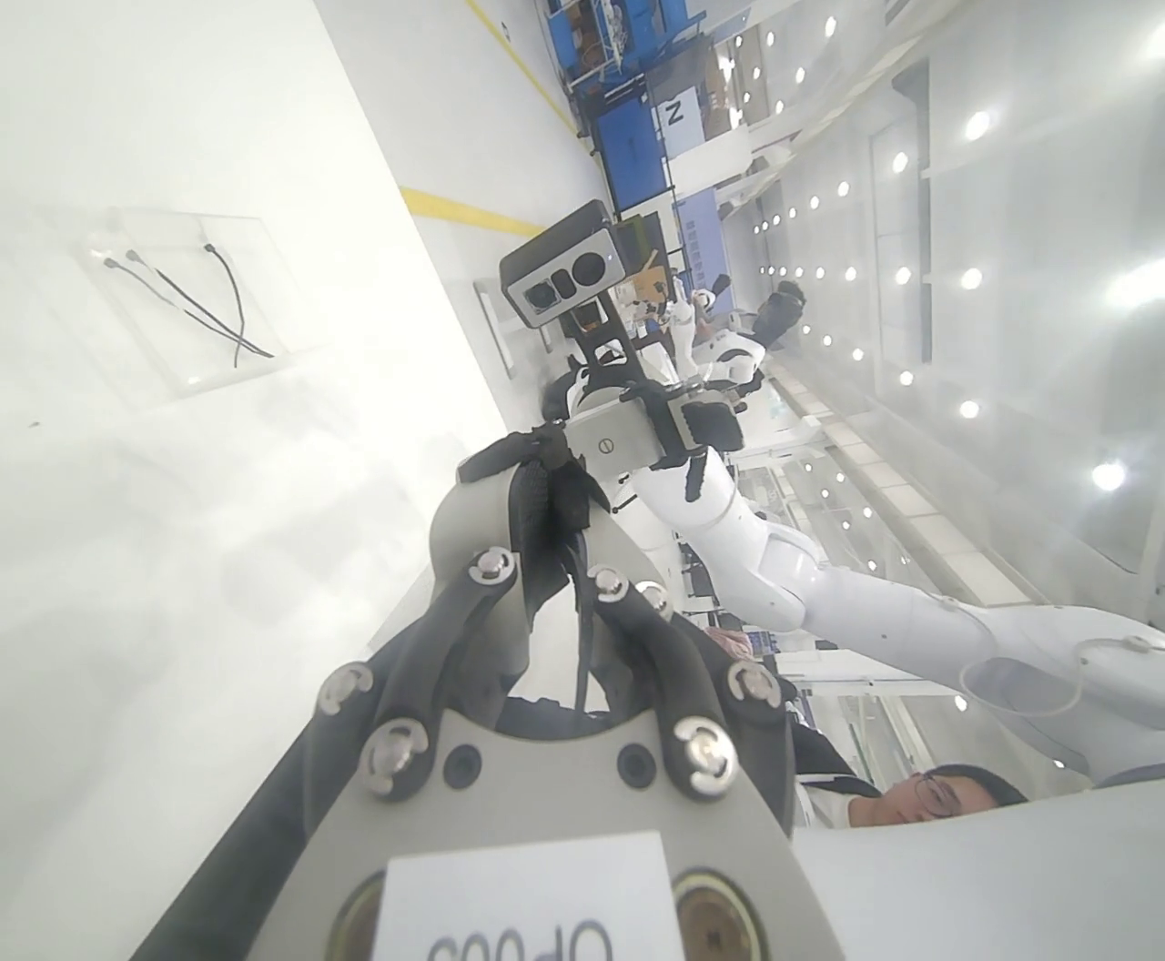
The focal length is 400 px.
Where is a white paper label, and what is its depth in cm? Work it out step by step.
Position in the image: (596, 899)
Edge pixels: (383, 896), (672, 896)
Apparent span = 672 - 383 = 289 px
True span ~ 3.4 cm
Depth = focal length * true span / apparent span = 400 * 3.4 / 289 = 4.7 cm
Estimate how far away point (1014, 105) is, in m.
3.888
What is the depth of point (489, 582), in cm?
9.0
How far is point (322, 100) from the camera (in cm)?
42.4
